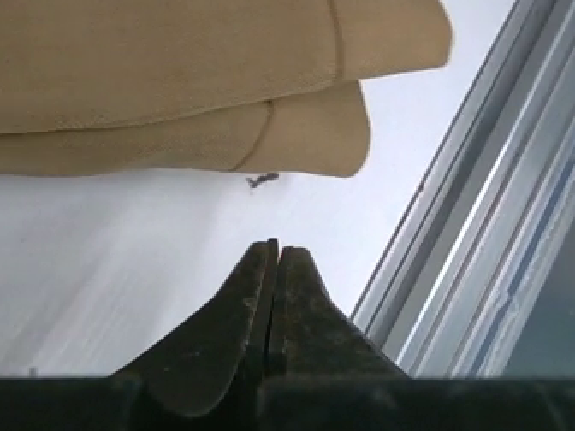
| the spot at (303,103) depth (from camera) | 16.4 cm |
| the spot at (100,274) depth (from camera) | 17.1 cm |
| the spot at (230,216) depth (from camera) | 19.6 cm |
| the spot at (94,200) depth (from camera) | 16.4 cm |
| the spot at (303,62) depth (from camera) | 14.3 cm |
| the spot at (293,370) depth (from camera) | 8.0 cm |
